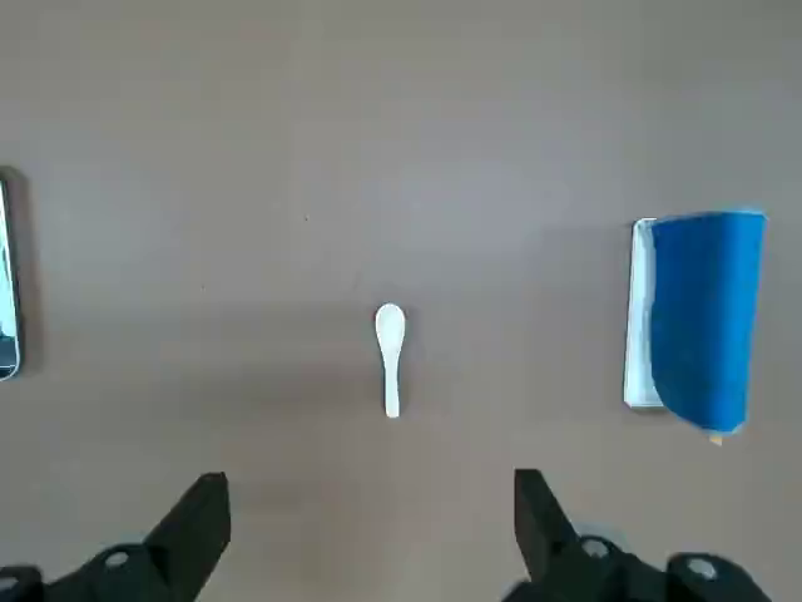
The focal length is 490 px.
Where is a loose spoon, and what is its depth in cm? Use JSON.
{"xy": [390, 356], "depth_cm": 60.4}
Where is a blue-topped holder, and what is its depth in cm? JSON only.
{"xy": [702, 320], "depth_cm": 52.0}
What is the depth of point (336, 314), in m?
0.610
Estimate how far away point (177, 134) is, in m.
0.587
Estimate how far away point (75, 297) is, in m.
0.604
